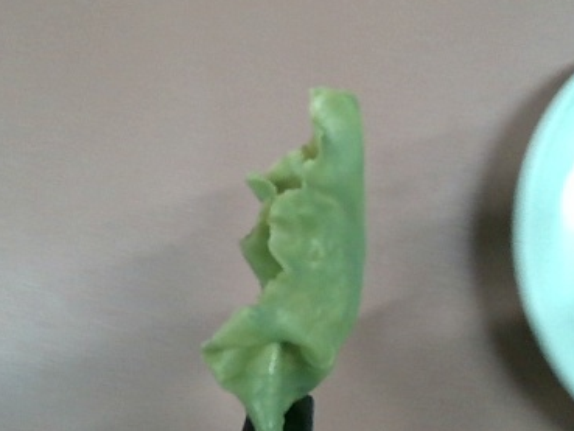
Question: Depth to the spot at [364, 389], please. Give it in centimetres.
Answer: 26.2 centimetres

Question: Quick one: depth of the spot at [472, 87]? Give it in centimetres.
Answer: 27.8 centimetres

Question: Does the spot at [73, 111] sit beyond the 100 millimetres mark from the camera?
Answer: Yes

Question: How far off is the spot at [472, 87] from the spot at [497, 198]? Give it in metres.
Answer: 0.053 metres

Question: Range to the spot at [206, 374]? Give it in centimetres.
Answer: 26.3 centimetres

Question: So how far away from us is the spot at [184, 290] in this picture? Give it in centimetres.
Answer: 26.7 centimetres

